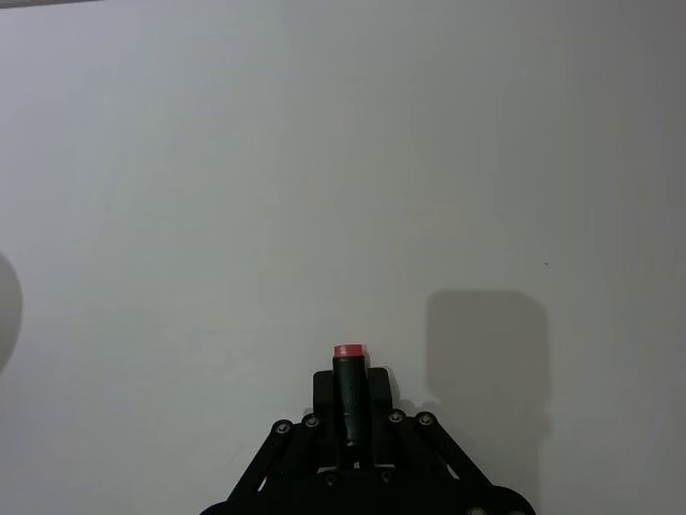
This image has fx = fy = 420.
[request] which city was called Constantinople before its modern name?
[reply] Istanbul was formerly called Constantinople.
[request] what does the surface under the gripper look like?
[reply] It's a plain, smooth, pale grey or white surface.
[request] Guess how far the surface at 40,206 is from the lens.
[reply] Approximately 21.2 centimetres.
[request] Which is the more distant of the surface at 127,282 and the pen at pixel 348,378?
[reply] The surface at 127,282.
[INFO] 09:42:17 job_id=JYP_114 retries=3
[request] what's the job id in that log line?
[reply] The job id is JYP_114.
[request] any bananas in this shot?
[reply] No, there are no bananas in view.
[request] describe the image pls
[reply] A black gripper at the bottom edge has a dark cylinder with a reddish end between its jaws, over a plain pale surface with a few soft shadows.
